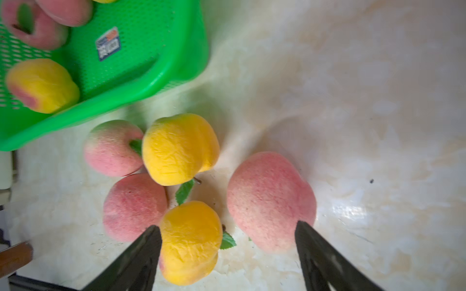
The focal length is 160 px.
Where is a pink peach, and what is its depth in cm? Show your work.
Pixel: (110, 156)
Edges: (84, 147), (131, 148)
Apparent size = sqrt((131 - 84)^2 + (148 - 147)^2) = 47 px
Physical size: about 5.6 cm
Distance from the camera = focal length * physical size / apparent size = 160 * 5.6 / 47 = 19.1 cm
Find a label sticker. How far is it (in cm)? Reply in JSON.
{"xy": [107, 44], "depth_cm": 26.9}
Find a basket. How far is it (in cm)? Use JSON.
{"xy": [161, 58], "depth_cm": 12.2}
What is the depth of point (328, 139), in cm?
16.8
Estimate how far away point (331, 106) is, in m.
0.17
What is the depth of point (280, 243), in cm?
12.5
